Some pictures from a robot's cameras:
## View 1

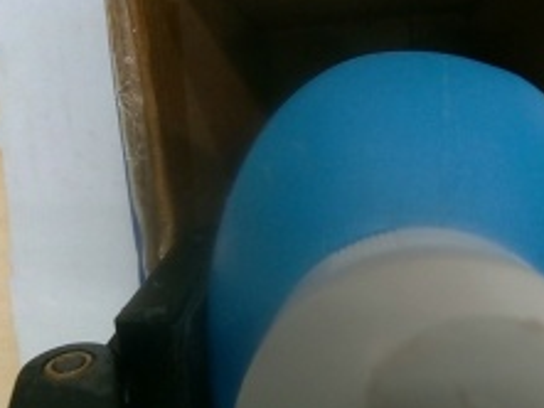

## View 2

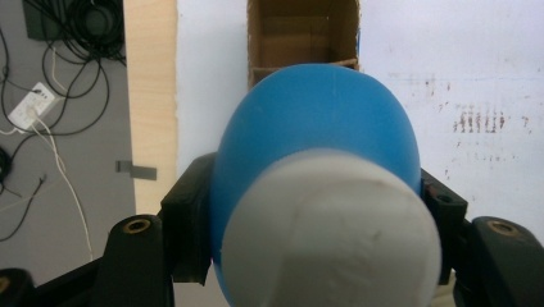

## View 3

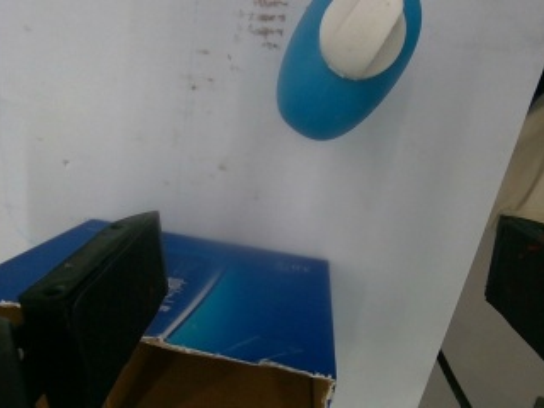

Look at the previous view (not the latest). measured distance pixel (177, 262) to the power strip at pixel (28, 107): 58.0 in
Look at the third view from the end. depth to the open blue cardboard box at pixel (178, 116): 4.6 in
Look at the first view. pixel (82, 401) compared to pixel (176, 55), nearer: pixel (82, 401)
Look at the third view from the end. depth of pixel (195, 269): 3.4 in
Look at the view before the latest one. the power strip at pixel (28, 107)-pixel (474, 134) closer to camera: pixel (474, 134)
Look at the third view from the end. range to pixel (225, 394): 3.1 in
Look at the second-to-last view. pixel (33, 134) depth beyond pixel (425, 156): 29.1 in
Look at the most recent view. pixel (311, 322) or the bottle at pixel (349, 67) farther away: pixel (311, 322)
